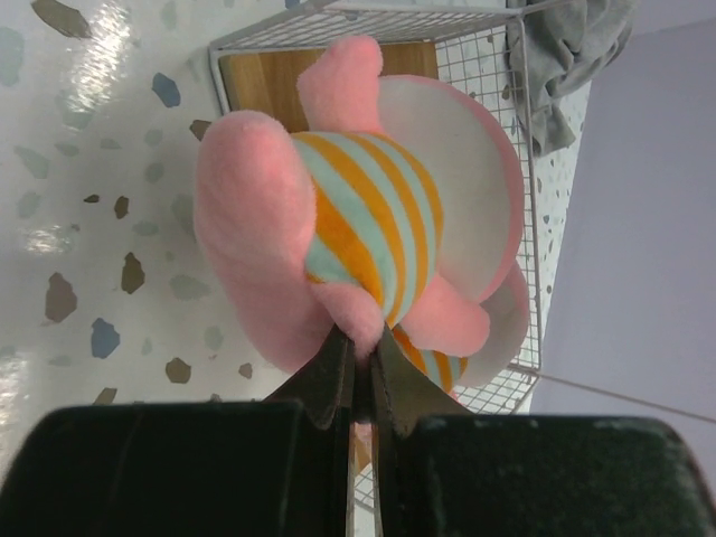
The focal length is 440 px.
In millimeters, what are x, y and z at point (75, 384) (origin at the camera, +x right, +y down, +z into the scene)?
(-131, 49, 195)

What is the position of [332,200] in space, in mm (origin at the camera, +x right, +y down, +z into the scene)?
(-10, -22, 128)

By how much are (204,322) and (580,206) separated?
23.76 inches

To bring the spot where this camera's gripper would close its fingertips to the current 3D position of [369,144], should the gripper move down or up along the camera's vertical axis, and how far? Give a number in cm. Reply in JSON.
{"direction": "up", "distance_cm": 6.3}

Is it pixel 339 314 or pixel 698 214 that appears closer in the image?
pixel 339 314

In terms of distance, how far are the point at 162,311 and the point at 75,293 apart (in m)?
0.040

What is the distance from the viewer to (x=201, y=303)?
236mm

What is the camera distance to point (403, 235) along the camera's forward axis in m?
0.143

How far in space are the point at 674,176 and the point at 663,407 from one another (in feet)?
1.027

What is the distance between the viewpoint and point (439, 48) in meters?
0.356

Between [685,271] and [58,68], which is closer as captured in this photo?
[58,68]

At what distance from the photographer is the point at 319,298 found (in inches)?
5.01

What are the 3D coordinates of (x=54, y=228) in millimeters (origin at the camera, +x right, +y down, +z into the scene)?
(-131, -20, 183)

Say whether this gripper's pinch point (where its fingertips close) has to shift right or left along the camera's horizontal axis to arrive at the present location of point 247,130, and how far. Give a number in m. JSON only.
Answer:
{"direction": "left", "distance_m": 0.029}

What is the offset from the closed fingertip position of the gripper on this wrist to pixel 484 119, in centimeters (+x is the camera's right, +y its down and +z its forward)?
(5.0, -8.2, 3.0)

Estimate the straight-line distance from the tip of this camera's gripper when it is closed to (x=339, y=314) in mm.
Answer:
28

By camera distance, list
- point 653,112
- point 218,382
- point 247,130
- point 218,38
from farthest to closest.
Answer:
point 653,112
point 218,382
point 218,38
point 247,130

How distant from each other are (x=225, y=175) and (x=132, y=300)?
12.9 centimetres

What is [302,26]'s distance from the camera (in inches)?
7.76

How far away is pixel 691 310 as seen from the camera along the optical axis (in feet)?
1.811

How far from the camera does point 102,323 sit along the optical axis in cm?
20.0

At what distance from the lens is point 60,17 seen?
6.95 inches

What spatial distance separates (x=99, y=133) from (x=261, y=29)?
8.5 cm

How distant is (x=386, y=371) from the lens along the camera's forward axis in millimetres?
97

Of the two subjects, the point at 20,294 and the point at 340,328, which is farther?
the point at 20,294

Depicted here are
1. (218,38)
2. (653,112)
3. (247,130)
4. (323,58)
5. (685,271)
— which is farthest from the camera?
(653,112)
